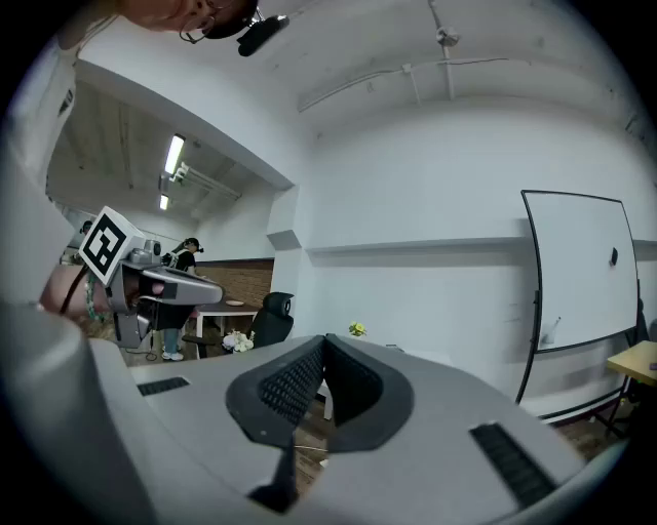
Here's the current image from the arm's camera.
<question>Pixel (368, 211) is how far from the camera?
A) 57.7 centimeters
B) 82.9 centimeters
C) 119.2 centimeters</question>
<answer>C</answer>
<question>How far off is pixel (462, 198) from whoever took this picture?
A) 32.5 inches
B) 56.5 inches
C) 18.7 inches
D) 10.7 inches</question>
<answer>A</answer>
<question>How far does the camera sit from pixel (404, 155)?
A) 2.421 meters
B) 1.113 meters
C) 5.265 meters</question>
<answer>B</answer>
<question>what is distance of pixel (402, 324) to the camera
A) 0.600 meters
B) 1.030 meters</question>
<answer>B</answer>
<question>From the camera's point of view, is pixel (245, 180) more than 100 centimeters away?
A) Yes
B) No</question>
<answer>A</answer>
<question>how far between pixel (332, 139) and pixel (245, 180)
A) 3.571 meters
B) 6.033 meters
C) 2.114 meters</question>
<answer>C</answer>
